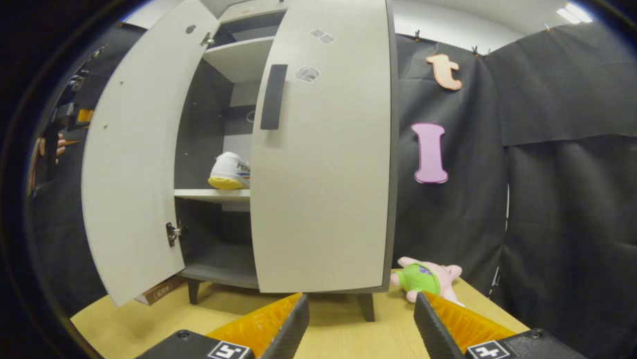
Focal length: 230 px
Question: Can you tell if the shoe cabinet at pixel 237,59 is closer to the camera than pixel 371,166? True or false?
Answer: False

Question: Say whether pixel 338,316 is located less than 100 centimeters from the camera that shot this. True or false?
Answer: True

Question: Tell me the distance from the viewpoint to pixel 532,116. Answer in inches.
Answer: 23.8 inches

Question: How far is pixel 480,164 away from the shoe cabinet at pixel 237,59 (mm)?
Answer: 1081 millimeters

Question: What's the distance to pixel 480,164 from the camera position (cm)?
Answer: 83.8 centimeters

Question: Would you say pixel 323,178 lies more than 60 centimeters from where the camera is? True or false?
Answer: False

